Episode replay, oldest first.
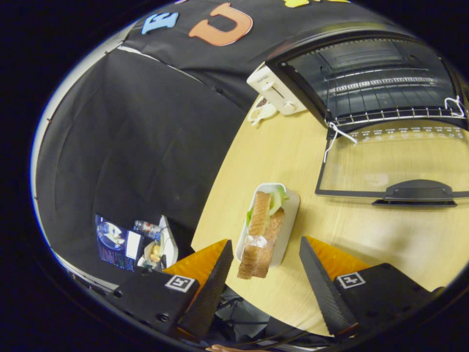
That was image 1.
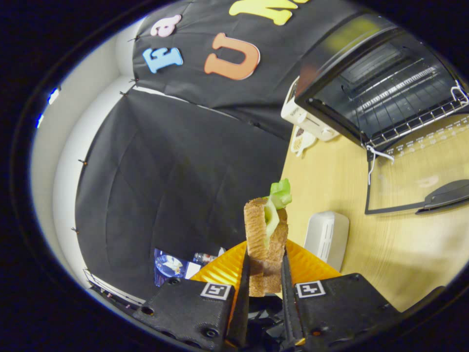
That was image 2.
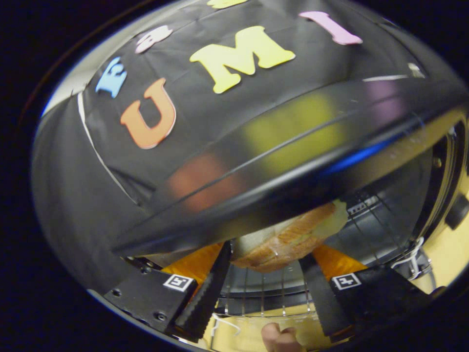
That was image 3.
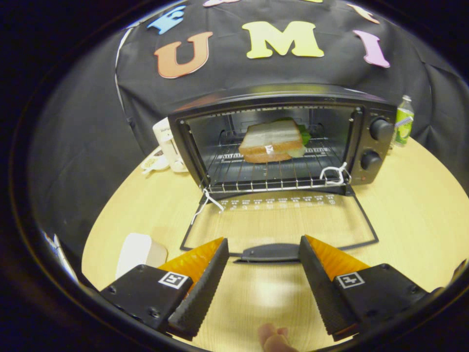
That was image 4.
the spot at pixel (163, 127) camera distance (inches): 13.0
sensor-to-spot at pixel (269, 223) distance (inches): 9.6
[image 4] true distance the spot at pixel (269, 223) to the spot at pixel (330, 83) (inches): 28.0
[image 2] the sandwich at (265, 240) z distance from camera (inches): 4.1
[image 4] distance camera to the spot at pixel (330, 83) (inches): 19.7
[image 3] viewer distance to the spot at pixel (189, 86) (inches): 20.9
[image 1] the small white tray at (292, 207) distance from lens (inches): 9.1
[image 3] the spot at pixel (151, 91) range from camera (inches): 22.2
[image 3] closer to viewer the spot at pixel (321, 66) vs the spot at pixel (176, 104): spot at pixel (321, 66)
